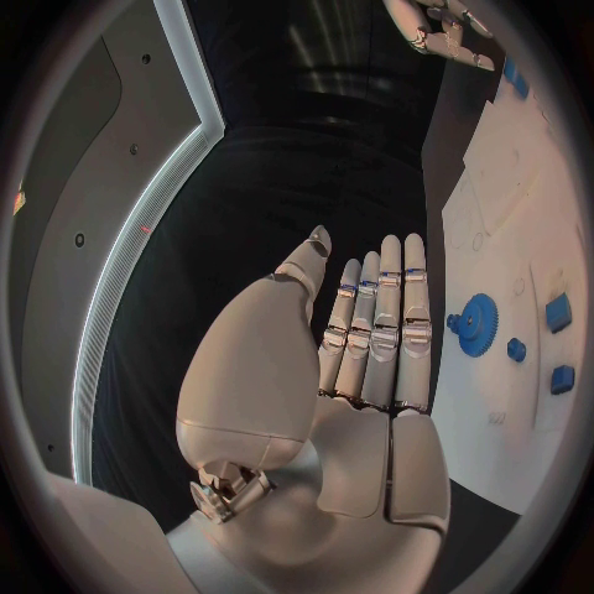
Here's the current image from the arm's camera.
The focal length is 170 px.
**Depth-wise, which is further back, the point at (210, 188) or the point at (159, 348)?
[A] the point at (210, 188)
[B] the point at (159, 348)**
A

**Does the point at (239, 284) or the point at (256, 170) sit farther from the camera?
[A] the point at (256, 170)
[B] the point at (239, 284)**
A

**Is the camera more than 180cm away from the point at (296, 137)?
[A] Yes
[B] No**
B

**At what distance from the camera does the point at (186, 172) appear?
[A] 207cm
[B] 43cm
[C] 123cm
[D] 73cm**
C

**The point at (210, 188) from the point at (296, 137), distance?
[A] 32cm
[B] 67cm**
B

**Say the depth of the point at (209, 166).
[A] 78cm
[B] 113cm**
B

